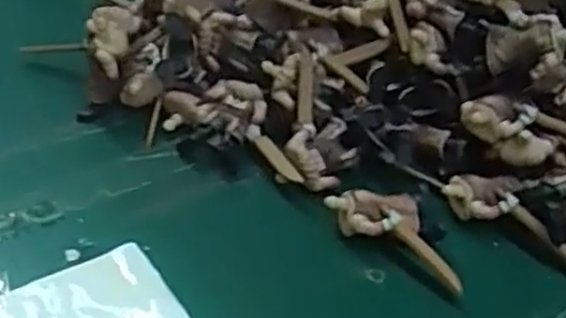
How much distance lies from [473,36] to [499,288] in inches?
5.79

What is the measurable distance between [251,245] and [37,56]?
21.3cm

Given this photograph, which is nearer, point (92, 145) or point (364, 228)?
point (364, 228)

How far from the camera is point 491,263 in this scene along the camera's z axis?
1.329 ft

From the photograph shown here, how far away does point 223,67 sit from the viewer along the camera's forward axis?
46.7cm

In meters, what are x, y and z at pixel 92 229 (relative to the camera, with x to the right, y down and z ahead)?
(-0.099, 0.037, 0.382)

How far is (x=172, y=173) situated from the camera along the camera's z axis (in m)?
0.425

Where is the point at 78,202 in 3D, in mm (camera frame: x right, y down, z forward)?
(-110, 23, 395)

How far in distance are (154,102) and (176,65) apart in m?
0.028

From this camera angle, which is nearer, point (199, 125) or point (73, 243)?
point (73, 243)

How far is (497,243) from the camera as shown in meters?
0.416

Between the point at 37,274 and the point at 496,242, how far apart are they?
0.800ft

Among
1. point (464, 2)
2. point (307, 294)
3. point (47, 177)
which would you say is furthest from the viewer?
point (464, 2)

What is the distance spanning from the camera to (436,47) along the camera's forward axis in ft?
1.455

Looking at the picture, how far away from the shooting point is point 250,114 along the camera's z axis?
0.438m

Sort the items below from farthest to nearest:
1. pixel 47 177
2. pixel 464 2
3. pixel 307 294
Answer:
pixel 464 2 > pixel 47 177 > pixel 307 294

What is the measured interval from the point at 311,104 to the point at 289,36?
0.051m

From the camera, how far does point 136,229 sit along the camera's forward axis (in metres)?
0.385

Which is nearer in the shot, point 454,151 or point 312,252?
point 312,252

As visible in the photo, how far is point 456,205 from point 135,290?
7.22 inches

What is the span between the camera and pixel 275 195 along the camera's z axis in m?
0.417

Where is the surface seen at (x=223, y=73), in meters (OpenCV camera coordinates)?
(-0.037, -0.053, 0.467)

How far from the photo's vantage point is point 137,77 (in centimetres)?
44.1
